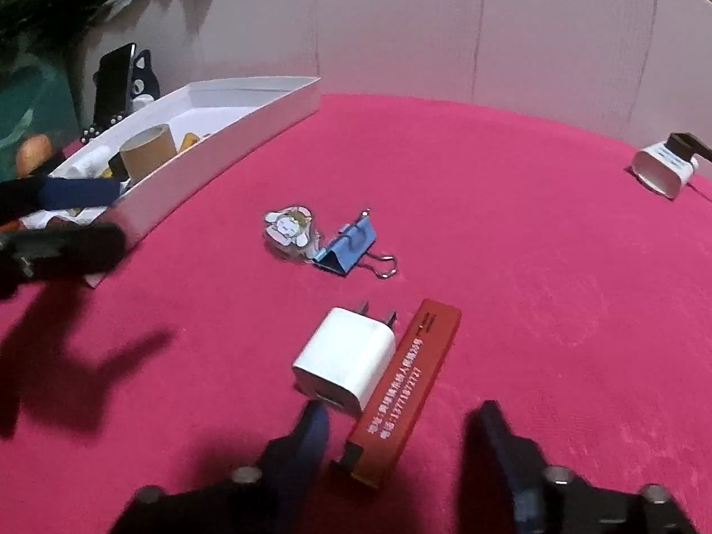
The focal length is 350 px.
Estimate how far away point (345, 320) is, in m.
0.118
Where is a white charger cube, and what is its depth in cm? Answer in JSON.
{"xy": [346, 359], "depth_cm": 10.9}
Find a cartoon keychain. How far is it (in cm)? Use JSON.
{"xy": [290, 229], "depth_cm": 17.0}
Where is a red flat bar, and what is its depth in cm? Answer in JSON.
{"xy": [403, 393], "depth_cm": 11.4}
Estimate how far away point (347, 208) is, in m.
0.203
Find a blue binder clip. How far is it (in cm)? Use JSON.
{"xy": [349, 248], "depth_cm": 16.3}
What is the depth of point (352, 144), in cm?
26.4
